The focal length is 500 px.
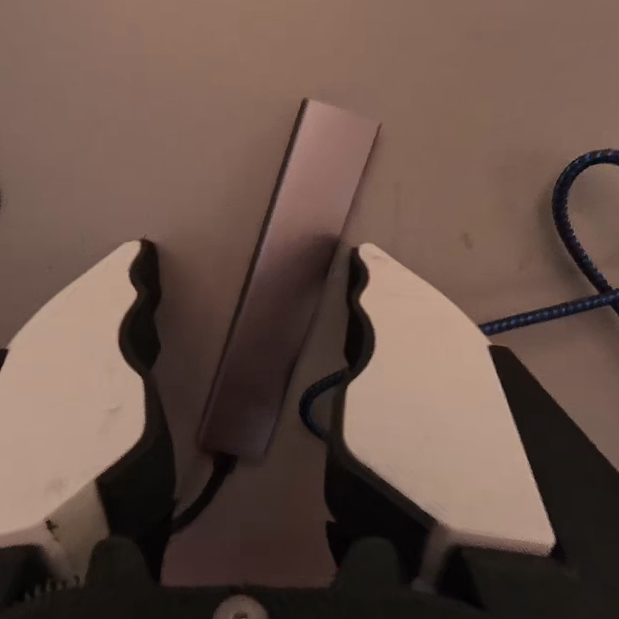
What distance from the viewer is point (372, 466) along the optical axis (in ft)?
0.239

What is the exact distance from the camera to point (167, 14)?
122mm

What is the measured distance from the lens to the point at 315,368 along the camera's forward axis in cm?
15.6

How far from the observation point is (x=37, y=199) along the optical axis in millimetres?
132

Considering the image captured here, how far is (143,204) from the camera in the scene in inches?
5.35

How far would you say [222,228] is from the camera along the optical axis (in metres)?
0.141
